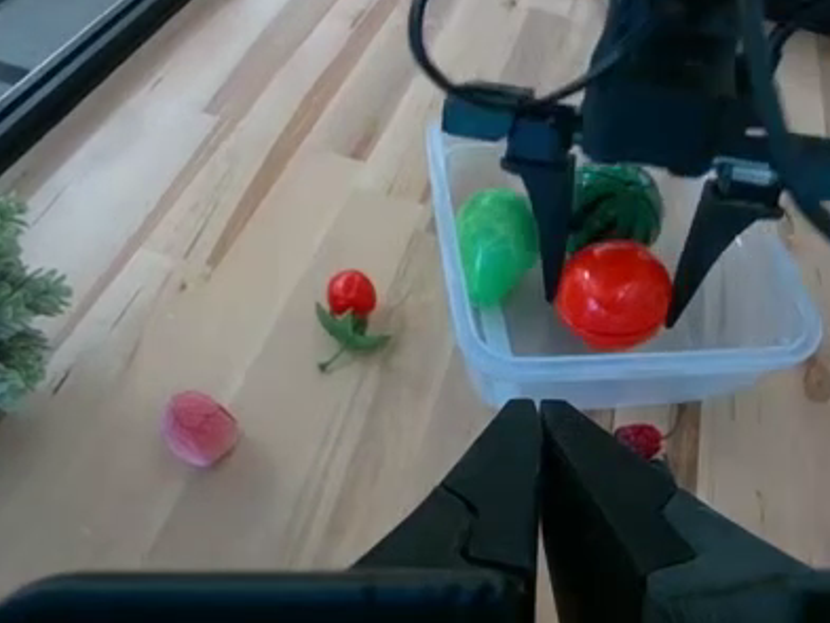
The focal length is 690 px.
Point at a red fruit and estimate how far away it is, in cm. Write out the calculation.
Pixel: (615, 288)
Endpoints: (558, 295), (670, 295)
Apparent span = 670 - 558 = 112 px
Actual span ~ 5.5 cm
Depth = focal length * actual span / apparent span = 690 * 5.5 / 112 = 33.9 cm
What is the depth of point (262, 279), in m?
0.36
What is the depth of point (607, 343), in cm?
34.6
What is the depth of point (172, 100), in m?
0.44
